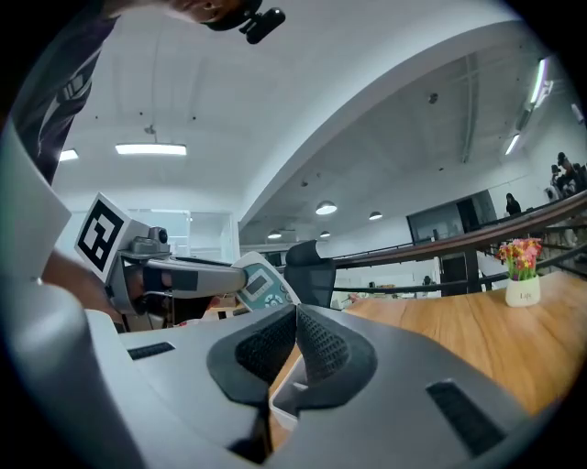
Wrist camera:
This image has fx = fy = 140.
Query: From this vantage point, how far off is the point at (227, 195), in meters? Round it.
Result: approx. 3.25m
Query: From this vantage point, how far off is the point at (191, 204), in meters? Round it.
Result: approx. 2.76m
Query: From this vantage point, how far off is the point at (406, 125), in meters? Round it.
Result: approx. 2.20m
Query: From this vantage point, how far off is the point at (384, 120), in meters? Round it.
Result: approx. 2.18m
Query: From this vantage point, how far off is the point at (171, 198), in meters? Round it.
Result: approx. 2.53m
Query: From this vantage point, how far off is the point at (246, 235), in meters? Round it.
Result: approx. 5.52m
